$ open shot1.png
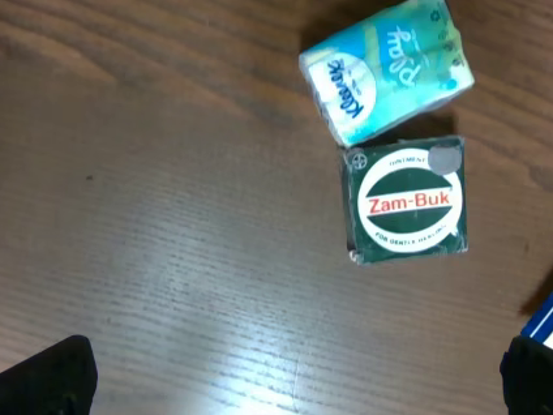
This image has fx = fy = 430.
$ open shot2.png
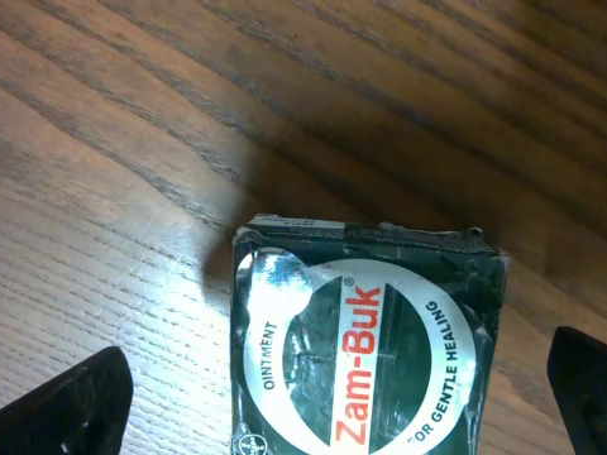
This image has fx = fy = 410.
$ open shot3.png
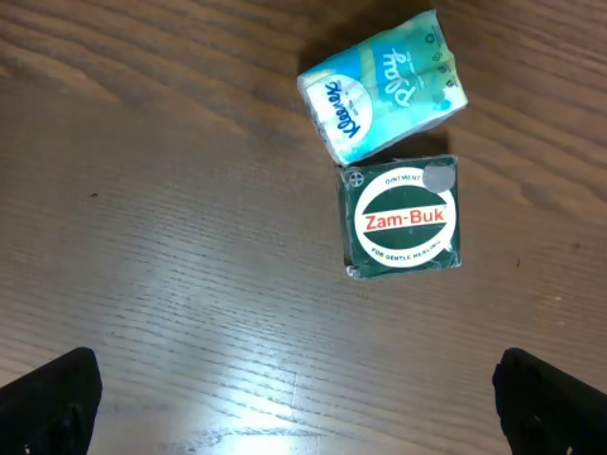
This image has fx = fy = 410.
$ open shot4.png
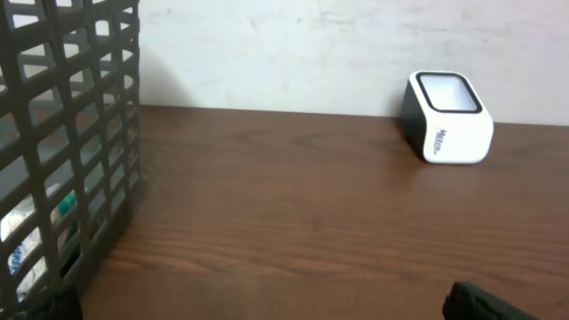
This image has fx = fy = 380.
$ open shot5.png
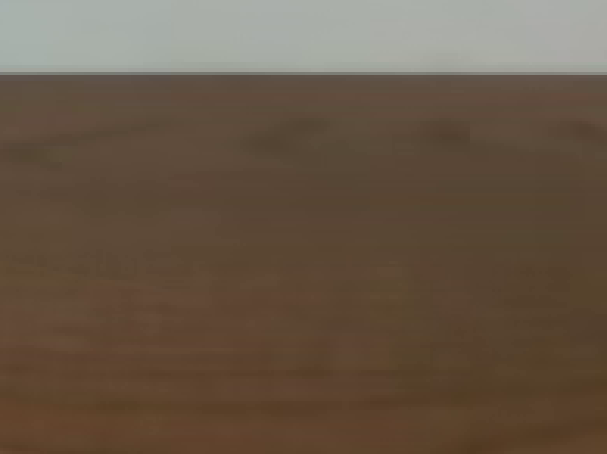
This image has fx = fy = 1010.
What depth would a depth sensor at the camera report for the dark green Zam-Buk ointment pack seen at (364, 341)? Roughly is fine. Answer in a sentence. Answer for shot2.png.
That's 93mm.
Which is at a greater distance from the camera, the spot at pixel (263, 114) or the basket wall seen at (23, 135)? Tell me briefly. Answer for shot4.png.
Probably the spot at pixel (263, 114).
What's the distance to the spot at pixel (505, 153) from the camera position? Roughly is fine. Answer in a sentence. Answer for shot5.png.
Its depth is about 534mm.
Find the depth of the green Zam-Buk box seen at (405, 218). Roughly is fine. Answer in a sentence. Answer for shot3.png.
It's 225mm away.
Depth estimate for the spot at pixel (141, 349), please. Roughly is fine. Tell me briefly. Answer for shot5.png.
About 386mm from the camera.
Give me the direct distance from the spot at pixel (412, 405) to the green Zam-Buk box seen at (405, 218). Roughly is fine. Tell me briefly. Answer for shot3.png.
roughly 136mm
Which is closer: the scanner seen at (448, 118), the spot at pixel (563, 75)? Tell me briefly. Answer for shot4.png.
Closer: the scanner seen at (448, 118)
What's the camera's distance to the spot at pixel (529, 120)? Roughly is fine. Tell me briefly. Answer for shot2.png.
Looks like 102mm.
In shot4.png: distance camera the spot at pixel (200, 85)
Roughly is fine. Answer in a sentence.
I'd estimate 596mm.
